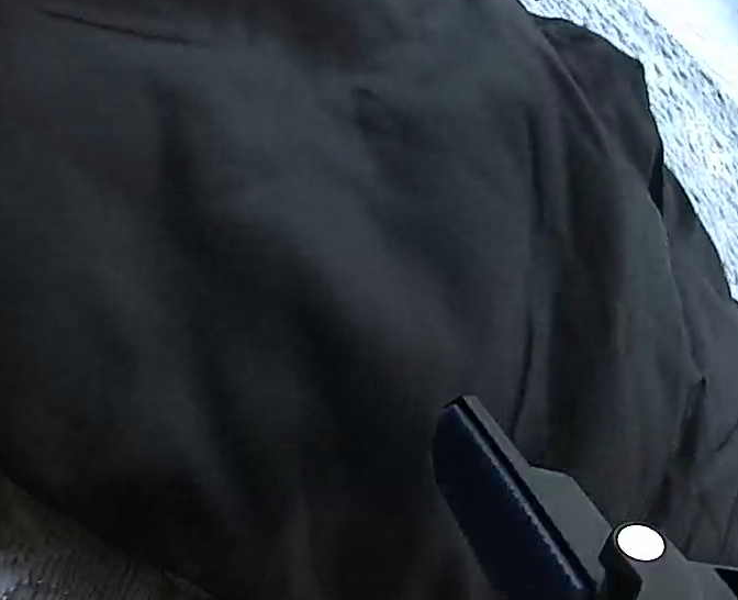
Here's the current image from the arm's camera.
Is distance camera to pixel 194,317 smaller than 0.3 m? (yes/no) yes
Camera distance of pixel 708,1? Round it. 94 cm
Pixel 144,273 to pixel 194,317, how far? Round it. 1 cm
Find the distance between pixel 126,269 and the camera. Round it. 10 cm
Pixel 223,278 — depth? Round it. 11 cm
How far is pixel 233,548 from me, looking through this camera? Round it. 11 cm
